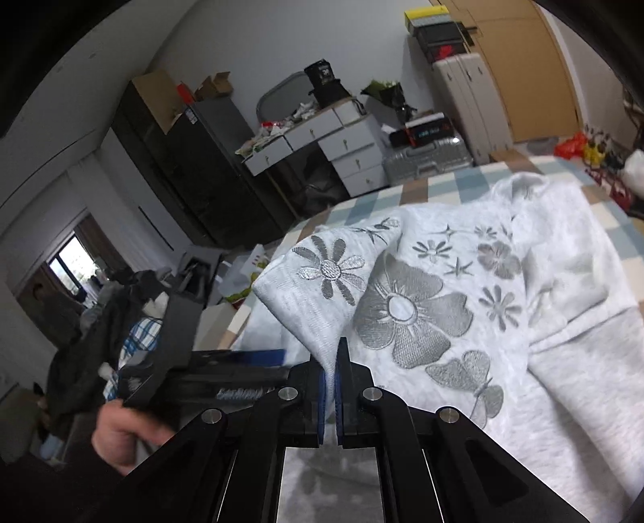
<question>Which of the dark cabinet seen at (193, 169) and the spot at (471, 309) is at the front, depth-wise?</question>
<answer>spot at (471, 309)</answer>
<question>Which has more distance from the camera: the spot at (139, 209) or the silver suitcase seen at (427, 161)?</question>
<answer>spot at (139, 209)</answer>
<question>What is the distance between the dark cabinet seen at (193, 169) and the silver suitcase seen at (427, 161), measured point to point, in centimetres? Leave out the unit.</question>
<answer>178.6</answer>
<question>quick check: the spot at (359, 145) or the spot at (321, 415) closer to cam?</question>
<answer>spot at (321, 415)</answer>
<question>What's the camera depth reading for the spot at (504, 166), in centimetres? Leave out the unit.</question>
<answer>37.2</answer>
